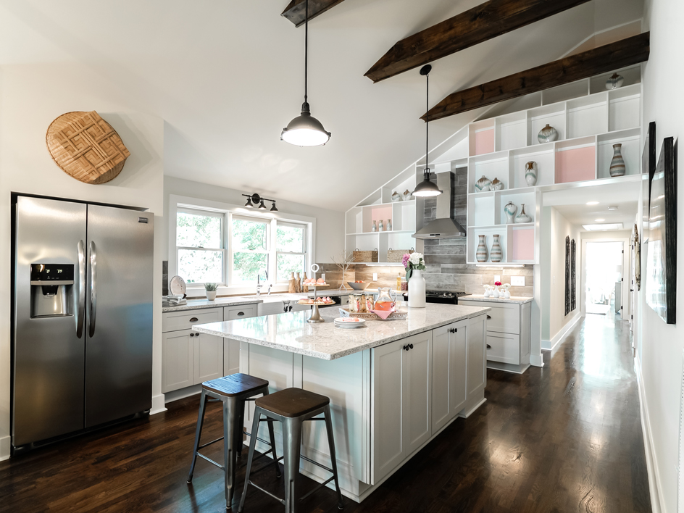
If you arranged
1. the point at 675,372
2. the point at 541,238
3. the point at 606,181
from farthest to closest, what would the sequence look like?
the point at 541,238 > the point at 606,181 > the point at 675,372

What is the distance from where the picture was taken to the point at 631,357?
5353mm

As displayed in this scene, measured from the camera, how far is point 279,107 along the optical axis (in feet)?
12.4

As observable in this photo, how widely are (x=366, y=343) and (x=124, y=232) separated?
2.29 meters

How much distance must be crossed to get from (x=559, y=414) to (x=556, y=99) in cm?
417

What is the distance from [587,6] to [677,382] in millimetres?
4175

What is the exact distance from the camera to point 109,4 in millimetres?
2423

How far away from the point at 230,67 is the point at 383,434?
3077 millimetres

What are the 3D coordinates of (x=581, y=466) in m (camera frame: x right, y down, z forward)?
(1.59, 1.40, 2.45)

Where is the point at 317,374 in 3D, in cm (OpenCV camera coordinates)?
(-15, 73, 229)

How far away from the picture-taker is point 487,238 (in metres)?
5.40

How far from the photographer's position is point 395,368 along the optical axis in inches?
87.0

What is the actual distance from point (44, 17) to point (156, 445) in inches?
118

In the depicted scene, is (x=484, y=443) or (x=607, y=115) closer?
(x=484, y=443)

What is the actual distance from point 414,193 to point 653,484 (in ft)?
8.96

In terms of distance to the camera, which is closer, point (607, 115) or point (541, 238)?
point (607, 115)

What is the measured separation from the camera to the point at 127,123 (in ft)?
10.3

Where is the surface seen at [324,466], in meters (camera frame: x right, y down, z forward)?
(-0.09, 1.18, 2.07)

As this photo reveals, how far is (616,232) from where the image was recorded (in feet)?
30.8

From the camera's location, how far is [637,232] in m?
4.65

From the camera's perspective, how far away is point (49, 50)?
2.57m

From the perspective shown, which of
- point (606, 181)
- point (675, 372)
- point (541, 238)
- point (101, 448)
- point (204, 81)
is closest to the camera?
point (675, 372)

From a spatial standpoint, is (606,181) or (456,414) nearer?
(456,414)
